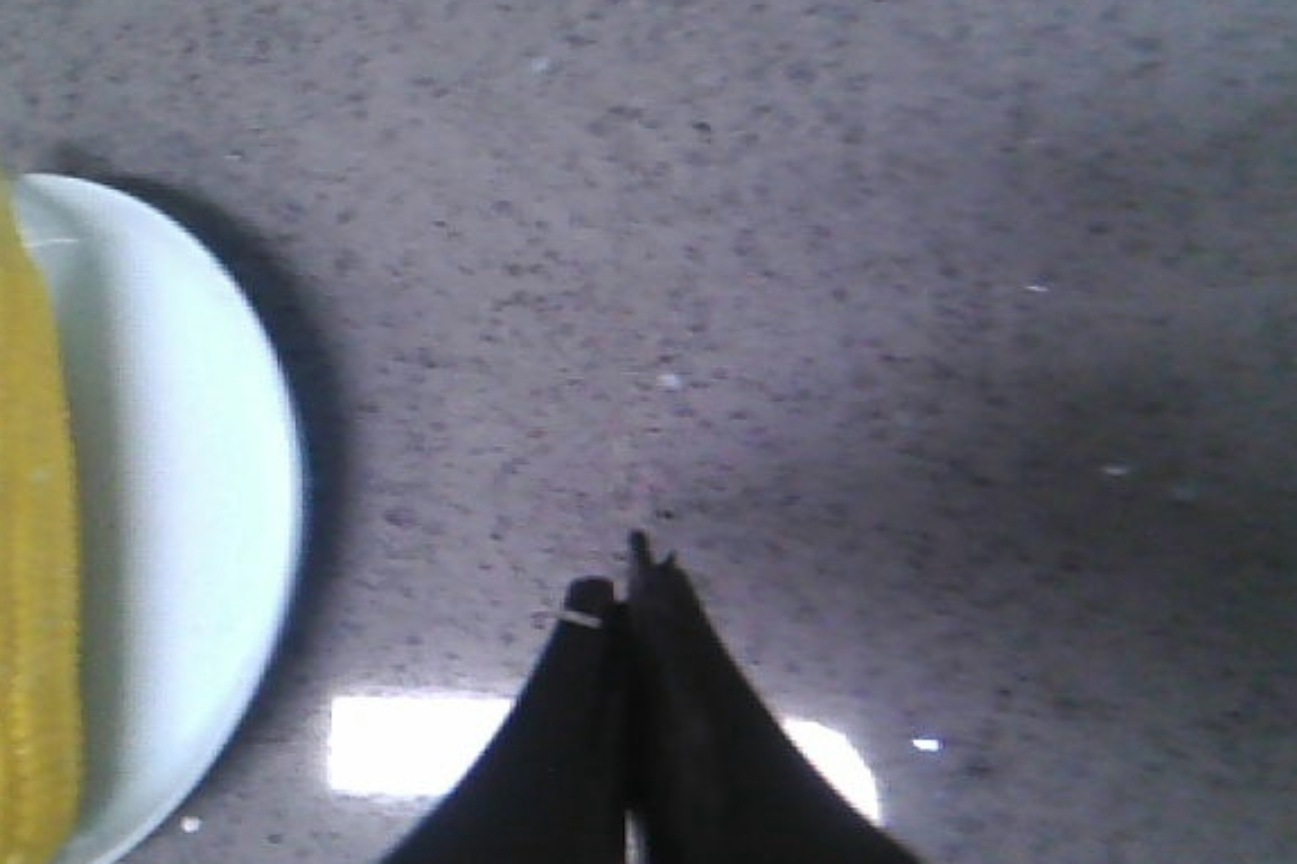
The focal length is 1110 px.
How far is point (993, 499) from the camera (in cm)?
24.2
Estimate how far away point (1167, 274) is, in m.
0.241
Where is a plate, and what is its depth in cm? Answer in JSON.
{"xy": [186, 429], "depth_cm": 28.6}
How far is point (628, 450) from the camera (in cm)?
26.3
